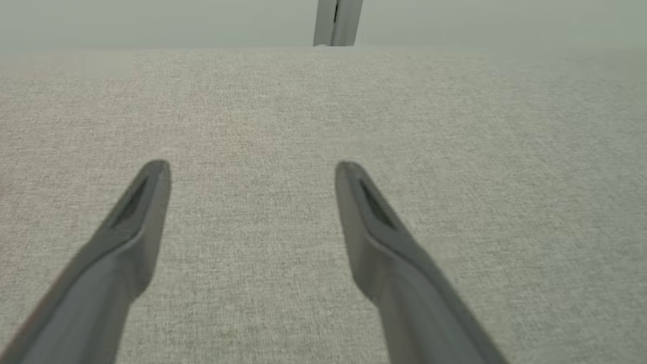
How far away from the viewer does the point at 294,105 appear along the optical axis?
29.7 cm

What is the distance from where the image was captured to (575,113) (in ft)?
1.112

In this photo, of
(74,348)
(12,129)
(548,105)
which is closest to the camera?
(74,348)

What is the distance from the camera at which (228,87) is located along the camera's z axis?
0.309 m

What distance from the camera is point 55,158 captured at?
8.72 inches

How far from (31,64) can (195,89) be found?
158mm

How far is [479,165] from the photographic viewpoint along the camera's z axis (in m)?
0.272

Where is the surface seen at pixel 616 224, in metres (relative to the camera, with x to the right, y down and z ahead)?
(0.156, 0.022, 0.251)

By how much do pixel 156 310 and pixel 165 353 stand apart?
1.9 centimetres

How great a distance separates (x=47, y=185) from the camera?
20.5 cm

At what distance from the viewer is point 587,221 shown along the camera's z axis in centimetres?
24.8

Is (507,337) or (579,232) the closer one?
(507,337)

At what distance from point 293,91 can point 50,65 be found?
0.215 m

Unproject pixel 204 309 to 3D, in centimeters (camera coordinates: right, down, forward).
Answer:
(-5.1, 5.5, 17.3)

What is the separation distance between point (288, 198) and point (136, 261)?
0.497ft

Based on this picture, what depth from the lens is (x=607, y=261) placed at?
23.0 centimetres

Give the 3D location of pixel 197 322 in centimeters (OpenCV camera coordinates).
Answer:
(-5.3, 5.9, 16.8)

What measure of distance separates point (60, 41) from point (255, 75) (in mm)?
445

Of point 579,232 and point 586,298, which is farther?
point 579,232

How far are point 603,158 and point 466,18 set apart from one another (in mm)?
521

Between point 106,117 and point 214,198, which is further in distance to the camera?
point 106,117

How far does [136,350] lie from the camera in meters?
0.156

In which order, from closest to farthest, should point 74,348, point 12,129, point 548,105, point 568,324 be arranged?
point 74,348 < point 568,324 < point 12,129 < point 548,105
